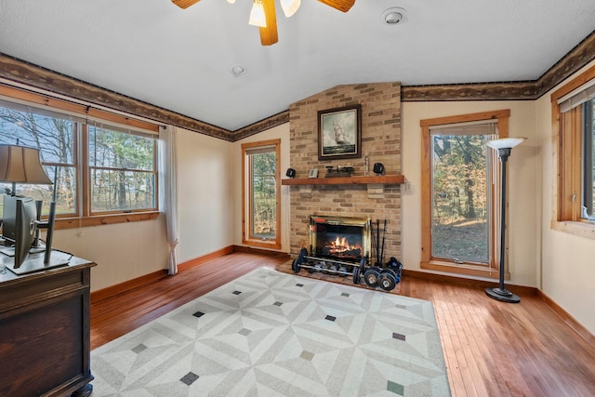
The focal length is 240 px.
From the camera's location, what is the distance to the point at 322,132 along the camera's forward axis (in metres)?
4.11

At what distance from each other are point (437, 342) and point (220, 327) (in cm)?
196

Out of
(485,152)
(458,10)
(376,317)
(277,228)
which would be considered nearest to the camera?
(458,10)

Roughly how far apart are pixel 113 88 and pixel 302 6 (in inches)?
98.2

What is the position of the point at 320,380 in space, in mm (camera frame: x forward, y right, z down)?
(1697, 158, 1268)

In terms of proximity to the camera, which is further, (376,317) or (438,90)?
(438,90)

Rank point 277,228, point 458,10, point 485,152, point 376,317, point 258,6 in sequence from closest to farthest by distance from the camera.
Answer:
1. point 258,6
2. point 458,10
3. point 376,317
4. point 485,152
5. point 277,228

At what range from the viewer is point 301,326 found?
7.73ft

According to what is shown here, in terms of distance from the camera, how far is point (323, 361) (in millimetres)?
1887

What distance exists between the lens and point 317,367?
71.7 inches

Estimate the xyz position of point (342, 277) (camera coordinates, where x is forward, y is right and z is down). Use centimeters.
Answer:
(366, 68, 118)

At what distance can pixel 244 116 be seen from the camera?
4469 mm

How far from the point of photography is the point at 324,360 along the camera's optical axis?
6.22 feet

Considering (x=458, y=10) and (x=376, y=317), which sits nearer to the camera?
(x=458, y=10)

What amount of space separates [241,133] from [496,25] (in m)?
4.14

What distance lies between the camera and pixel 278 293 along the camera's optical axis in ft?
10.2

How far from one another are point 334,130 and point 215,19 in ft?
7.70

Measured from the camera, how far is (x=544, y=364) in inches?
72.7

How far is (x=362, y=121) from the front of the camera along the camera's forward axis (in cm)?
387

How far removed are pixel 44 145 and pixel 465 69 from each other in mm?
4843

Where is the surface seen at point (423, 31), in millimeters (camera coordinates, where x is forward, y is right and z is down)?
(2336, 1206, -1602)

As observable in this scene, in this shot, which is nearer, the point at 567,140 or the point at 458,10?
the point at 458,10

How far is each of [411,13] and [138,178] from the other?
3848mm
